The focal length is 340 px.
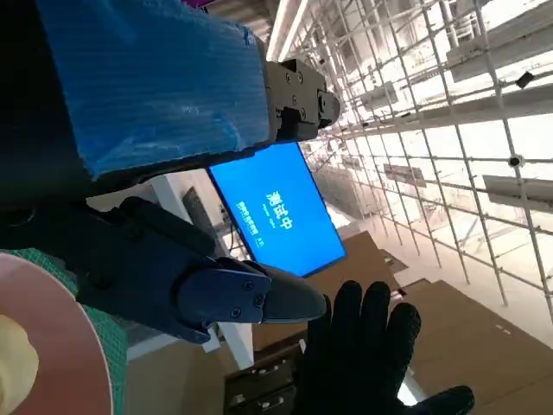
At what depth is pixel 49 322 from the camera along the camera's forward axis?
0.300 metres

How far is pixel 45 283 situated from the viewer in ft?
0.936

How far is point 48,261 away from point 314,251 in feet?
3.279

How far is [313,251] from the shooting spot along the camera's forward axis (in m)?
1.323

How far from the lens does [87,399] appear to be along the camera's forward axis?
29.5cm

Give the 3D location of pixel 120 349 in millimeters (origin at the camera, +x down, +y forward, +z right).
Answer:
(214, 515, -237)

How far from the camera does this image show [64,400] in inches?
11.55

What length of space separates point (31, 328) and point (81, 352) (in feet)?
0.155

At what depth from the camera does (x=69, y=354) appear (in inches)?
11.99

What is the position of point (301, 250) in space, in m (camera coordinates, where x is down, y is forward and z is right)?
(0.157, 1.315, 0.103)

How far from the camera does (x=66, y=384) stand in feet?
0.979

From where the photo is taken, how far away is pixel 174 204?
1.020 meters

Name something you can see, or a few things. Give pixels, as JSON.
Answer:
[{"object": "bun", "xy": [15, 358]}]

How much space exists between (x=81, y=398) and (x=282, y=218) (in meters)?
1.016

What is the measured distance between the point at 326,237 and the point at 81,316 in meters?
1.088
